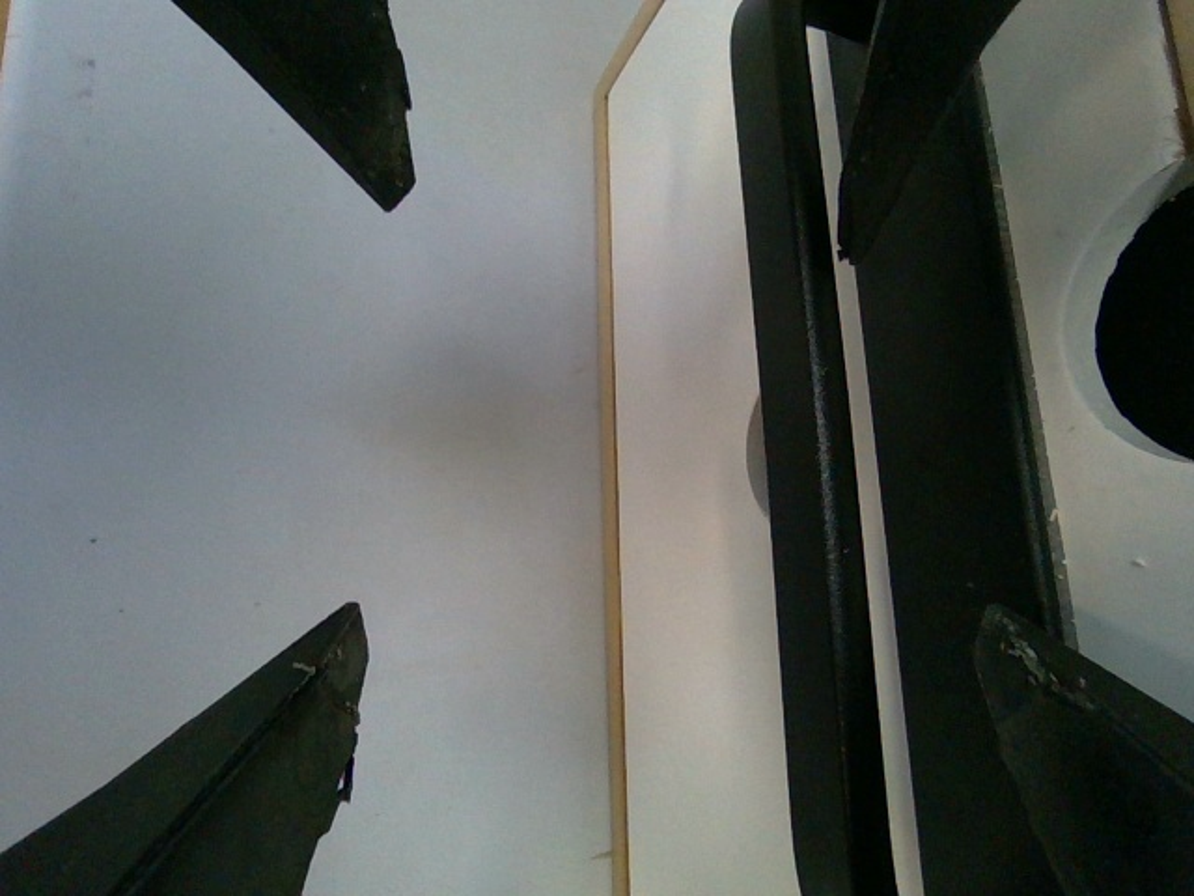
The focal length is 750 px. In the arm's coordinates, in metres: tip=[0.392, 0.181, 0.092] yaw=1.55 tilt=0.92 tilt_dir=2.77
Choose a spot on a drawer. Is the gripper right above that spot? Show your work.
Drawer: pixel (1118, 523)
Where the gripper would land: (415, 662)
Offset right in the image ≈ 0.052 m
Offset up in the image ≈ 0.013 m
Image right, in the arm's axes = (cos(yaw), sin(yaw)) = (cos(1.55), sin(1.55)) = (0.021, 1.000)
Image up, in the arm's axes = (-sin(yaw), cos(yaw)) = (-1.000, 0.021)
Move = offset right × image right + offset up × image up = 0.052 × (0.021, 1.000) + 0.013 × (-1.000, 0.021) = (-0.012, 0.052) m
Goal = tip + move = (0.392, 0.181) + (-0.012, 0.052) = (0.380, 0.233) m
Length of the move = √((-0.012)² + 0.052²) = 0.053 m
Lined up (within 0.02 m)? 0.053 ≥ 0.02, so no
